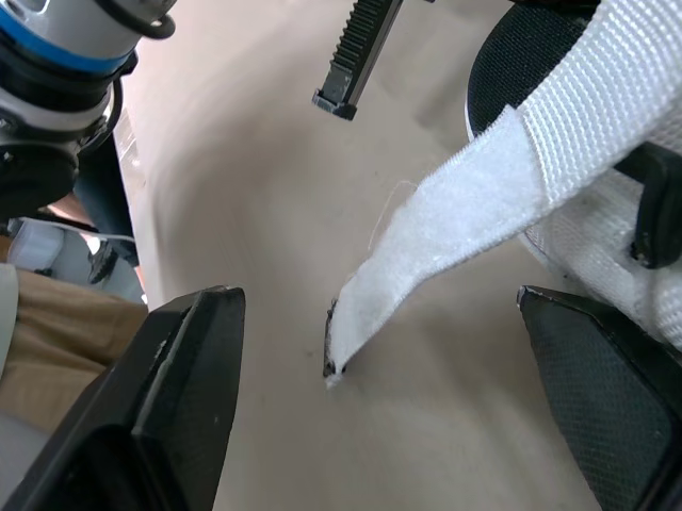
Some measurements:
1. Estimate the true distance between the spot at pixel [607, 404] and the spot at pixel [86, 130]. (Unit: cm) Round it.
25 cm
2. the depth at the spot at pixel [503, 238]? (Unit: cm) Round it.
It's roughly 7 cm from the lens.
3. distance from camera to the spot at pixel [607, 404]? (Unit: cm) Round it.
About 7 cm.
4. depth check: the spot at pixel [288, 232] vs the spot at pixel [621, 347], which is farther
The spot at pixel [288, 232] is the farther one.
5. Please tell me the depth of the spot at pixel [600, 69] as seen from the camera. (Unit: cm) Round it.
6 cm from the camera.
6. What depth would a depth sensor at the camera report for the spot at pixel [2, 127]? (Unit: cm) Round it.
I'd say 19 cm.
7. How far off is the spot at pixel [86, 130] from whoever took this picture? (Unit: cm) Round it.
Around 22 cm.
